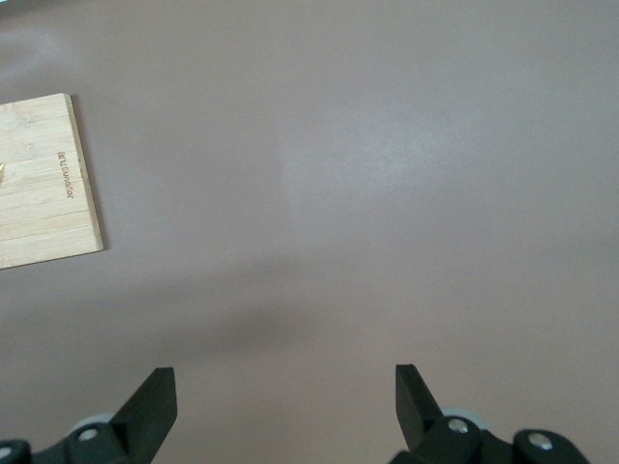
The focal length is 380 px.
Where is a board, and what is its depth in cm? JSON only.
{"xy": [48, 215], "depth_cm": 54.5}
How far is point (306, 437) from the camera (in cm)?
58.8
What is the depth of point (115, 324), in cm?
58.0
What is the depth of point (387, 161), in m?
0.552
